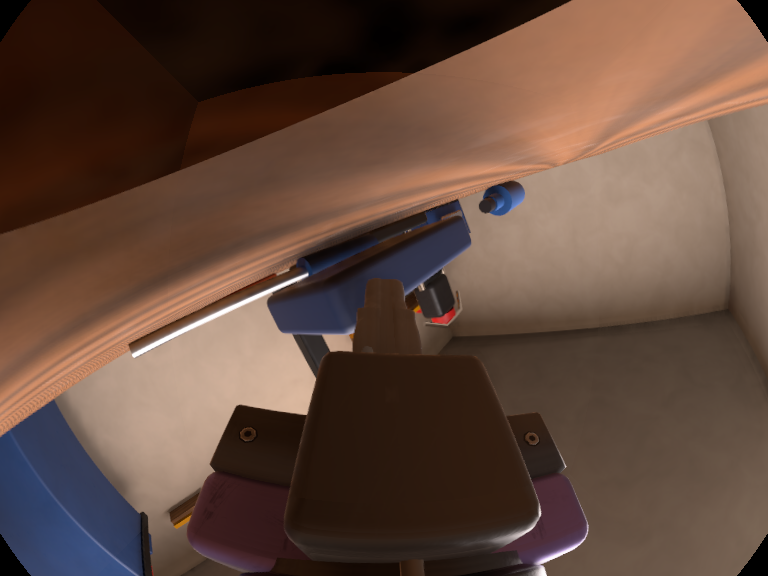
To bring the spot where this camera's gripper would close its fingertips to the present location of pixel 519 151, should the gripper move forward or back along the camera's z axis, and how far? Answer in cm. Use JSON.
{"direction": "back", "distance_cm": 9.3}

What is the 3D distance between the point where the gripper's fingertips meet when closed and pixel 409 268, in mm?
52

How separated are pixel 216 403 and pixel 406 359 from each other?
2668mm

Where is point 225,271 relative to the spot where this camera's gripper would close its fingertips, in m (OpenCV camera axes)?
(-0.053, -0.007, -0.087)

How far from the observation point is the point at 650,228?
1.991 metres

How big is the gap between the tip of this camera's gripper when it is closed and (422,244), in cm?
7.9

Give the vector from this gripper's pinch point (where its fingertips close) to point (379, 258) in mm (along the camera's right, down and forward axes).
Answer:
(-3, -23, 25)

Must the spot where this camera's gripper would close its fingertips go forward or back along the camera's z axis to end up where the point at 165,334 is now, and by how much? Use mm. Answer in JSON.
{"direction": "forward", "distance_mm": 31}

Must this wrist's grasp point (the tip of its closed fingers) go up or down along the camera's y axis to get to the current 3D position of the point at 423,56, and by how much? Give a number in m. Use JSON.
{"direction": "up", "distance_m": 0.090}

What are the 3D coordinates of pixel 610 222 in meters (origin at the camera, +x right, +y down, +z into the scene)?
(2.582, -0.747, 2.322)

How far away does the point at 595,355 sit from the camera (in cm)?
244.5

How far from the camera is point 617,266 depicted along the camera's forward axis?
7.987 feet

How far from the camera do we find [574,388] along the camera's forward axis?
221.4 centimetres

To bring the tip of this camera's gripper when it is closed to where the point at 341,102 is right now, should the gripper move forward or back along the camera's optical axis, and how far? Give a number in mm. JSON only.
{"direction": "back", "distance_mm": 71}

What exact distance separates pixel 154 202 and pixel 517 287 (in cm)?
392.0

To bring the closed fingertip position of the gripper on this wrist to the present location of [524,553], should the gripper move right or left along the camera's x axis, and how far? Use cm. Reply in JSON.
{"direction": "right", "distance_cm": 2.5}

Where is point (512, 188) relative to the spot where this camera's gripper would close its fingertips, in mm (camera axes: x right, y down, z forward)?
(382, -298, 551)

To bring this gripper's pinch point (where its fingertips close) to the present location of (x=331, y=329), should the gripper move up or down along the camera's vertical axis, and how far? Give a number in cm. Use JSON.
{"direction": "down", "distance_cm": 2.6}

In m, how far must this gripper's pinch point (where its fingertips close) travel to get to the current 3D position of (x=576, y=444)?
2.527
